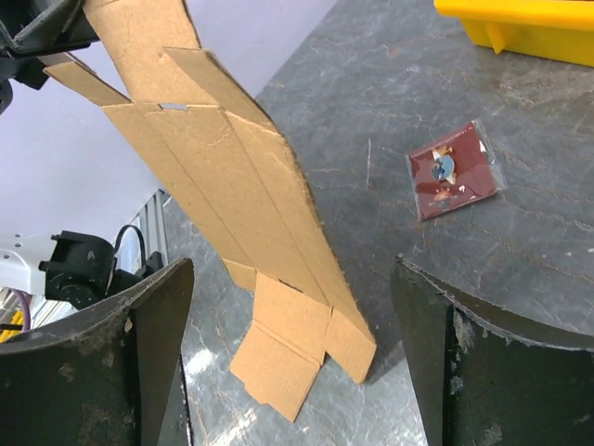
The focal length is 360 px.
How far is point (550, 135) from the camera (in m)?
0.261
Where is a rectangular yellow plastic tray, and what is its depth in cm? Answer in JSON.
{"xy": [543, 28], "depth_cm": 26.1}
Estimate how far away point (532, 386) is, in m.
0.062
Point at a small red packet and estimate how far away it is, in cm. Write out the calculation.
Position in the image: (455, 171)
Opposite edges: (413, 184), (494, 154)
Span in the image = sqrt((494 - 413)^2 + (184 - 154)^2) = 86 px
Physical span ≈ 6.7 cm
Depth = focal length * physical span / span in the image = 360 * 6.7 / 86 = 28.0 cm
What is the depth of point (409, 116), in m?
0.369
